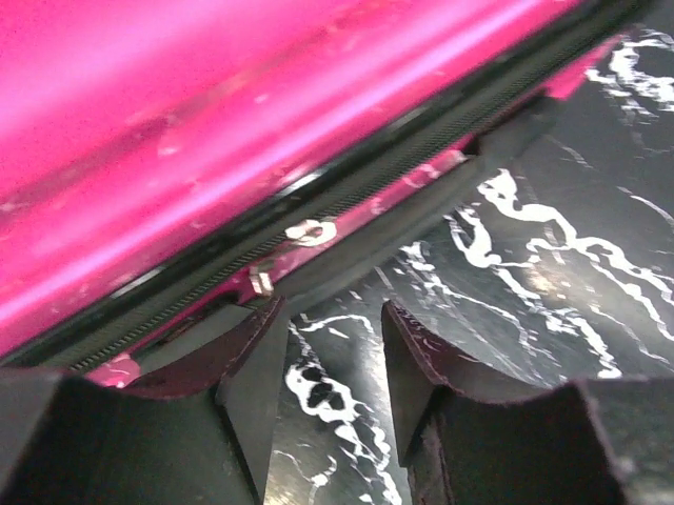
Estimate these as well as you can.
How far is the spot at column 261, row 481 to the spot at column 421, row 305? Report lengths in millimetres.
Close to 154 millimetres.
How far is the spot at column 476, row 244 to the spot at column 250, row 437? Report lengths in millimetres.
Close to 198 millimetres.
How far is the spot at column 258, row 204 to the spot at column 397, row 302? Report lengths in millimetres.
Close to 143 millimetres.
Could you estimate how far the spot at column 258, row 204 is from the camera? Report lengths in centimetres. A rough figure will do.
That's 12 centimetres.
